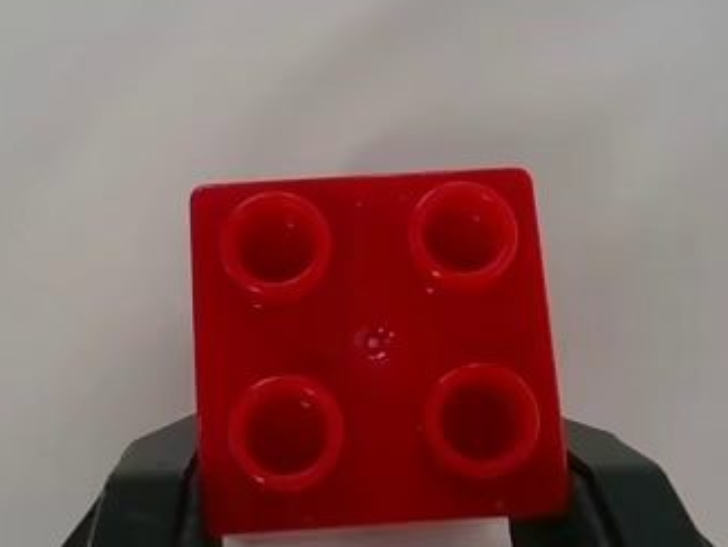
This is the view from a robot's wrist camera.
(1) Say the depth of the block at (375,353). (in cm) Format: JSON
Solution: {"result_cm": 8.1}
(2) Work out how far the block at (375,353) is from the point at (352,429). (in cm) Format: JSON
Solution: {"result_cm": 0.7}
(3) Would you say the point at (325,99) is behind the point at (462,462), depth-wise, from the camera's view? Format: JSON
Solution: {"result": true}
(4) how far the point at (462,462) from the point at (323,521)
(in cm) Format: JSON
Solution: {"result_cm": 1.3}
